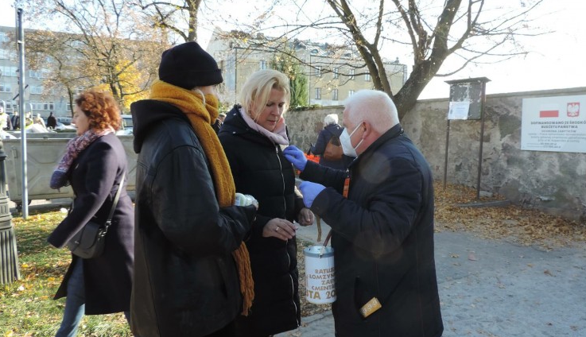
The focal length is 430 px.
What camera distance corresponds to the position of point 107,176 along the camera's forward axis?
251 centimetres

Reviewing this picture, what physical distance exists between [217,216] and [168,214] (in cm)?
17

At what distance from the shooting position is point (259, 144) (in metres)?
2.25

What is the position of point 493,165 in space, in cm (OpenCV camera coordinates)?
(415, -6, 877)

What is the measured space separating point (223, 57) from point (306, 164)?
33.1 feet

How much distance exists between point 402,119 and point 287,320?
940 cm

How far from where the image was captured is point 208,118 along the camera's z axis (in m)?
1.78

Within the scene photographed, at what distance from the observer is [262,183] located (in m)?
2.21

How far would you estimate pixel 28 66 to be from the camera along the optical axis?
21.7 m

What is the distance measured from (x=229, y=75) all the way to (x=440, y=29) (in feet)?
113

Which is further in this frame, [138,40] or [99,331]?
[138,40]

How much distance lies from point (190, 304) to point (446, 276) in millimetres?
3896

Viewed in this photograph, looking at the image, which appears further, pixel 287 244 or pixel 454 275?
pixel 454 275

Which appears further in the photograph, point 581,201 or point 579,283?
point 581,201

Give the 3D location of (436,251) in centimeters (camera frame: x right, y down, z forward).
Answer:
(192, 112, 571)

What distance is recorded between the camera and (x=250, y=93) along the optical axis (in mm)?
2230

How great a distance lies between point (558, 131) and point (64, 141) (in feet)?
29.5

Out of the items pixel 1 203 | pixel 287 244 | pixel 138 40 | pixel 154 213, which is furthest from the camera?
pixel 138 40

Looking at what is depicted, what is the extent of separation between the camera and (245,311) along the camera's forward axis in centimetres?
195

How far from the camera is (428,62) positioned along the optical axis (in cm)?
965

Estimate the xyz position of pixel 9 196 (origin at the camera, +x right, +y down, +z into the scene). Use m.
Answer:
(-4.97, 0.49, 7.54)

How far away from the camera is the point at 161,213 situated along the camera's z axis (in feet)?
4.99

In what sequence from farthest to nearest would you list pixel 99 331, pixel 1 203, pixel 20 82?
pixel 20 82, pixel 1 203, pixel 99 331
